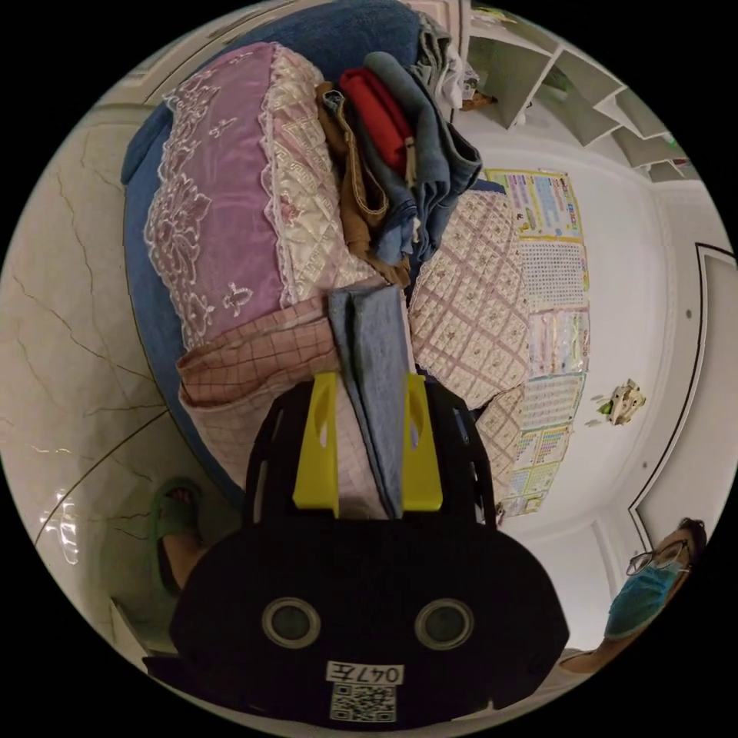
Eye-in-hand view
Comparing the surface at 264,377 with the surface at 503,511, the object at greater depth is the surface at 503,511.
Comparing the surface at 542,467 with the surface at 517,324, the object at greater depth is the surface at 542,467.
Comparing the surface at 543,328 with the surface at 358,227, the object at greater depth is the surface at 543,328.
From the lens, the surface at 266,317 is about 8in away.
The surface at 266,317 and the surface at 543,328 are 76in apart.
